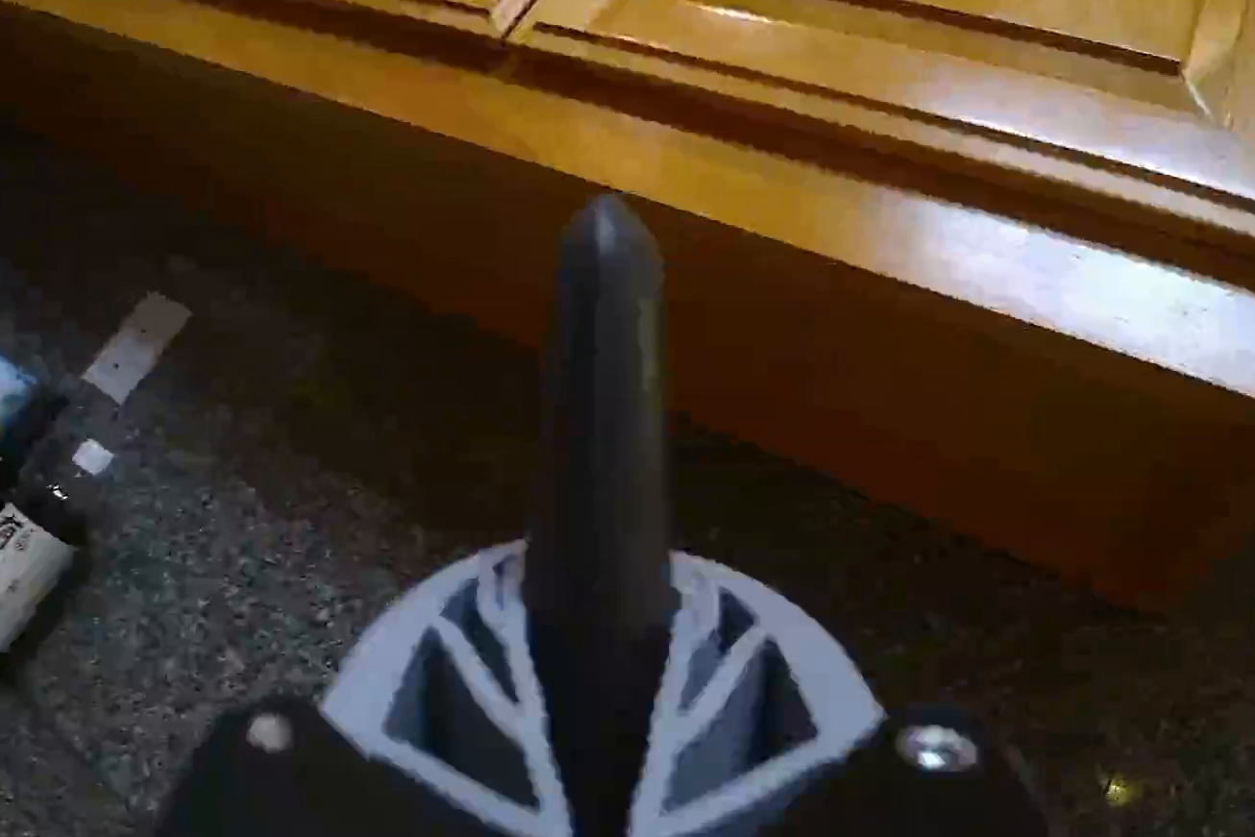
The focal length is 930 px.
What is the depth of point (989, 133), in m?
0.404
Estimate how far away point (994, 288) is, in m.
0.384
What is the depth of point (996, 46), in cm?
43.1
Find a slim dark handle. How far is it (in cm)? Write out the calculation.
Position in the image: (593, 582)
Endpoints: (525, 570), (670, 570)
Apparent span = 670 - 525 = 145 px
Real span: about 1.6 cm
Distance from the camera = focal length * real span / apparent span = 930 * 1.6 / 145 = 10.3 cm
